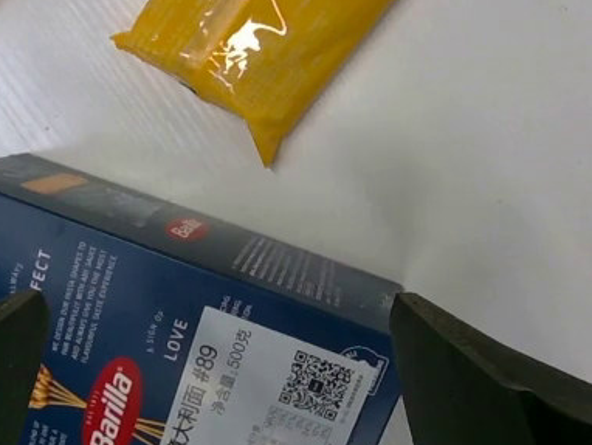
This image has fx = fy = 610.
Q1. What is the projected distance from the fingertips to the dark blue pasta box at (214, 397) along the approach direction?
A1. In the pointing direction, the distance still to close between the jaws and the dark blue pasta box at (214, 397) is 0.6 in.

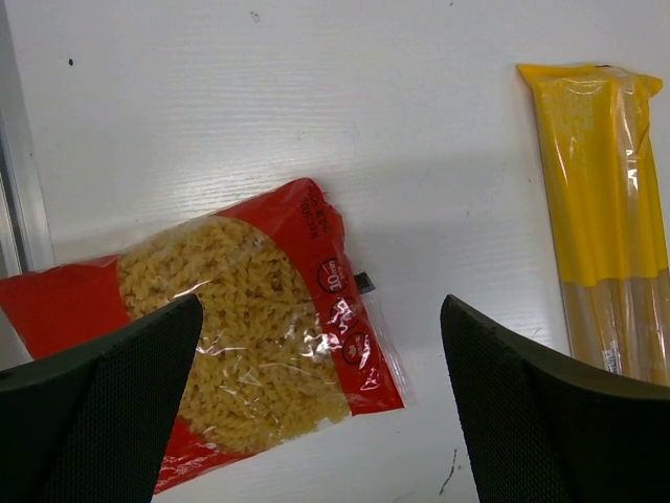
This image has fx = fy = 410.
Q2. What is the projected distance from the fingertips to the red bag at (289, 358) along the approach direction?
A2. In the pointing direction, the distance still to close between the jaws and the red bag at (289, 358) is 1.3 in.

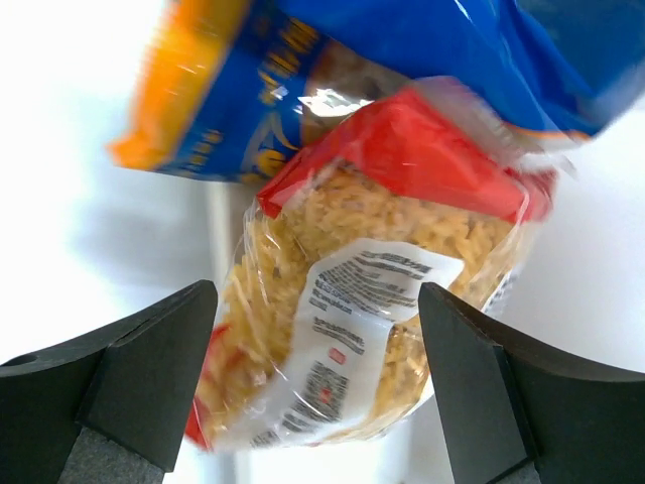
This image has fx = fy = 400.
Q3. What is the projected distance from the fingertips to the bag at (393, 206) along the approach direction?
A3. In the pointing direction, the distance still to close between the jaws and the bag at (393, 206) is 0.7 in.

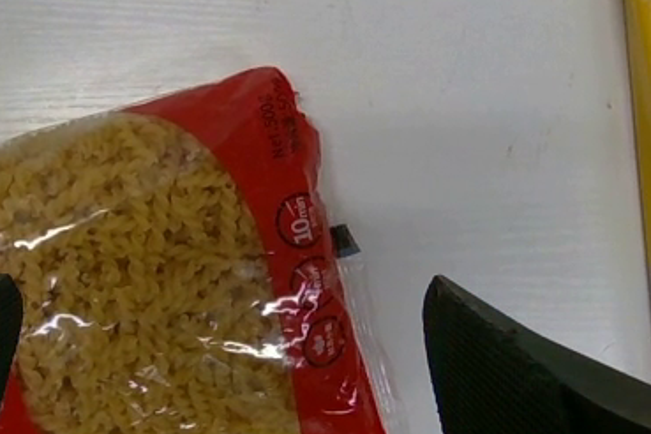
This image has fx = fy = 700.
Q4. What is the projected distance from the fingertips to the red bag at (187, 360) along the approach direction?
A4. In the pointing direction, the distance still to close between the jaws and the red bag at (187, 360) is 1.8 in.

